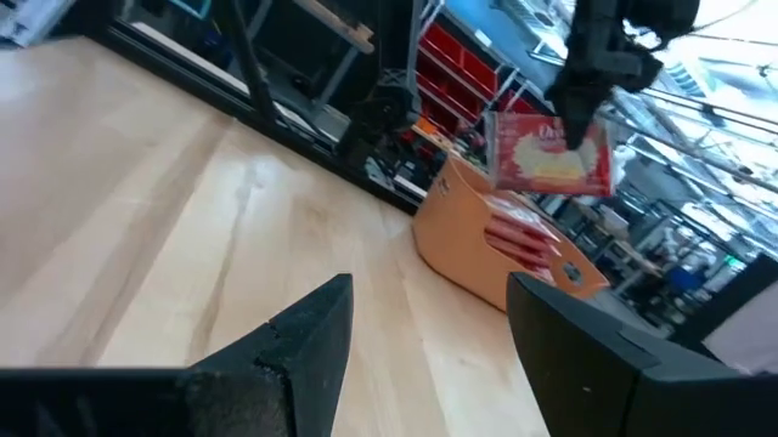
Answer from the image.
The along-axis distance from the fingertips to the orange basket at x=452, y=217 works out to 36.7 centimetres.
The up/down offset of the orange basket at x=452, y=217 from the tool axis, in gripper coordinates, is 11.5 centimetres down.
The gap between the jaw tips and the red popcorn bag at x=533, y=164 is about 43.2 centimetres.
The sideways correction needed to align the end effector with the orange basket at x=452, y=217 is 6.6 centimetres to the right.
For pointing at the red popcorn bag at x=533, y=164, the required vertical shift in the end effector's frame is down.
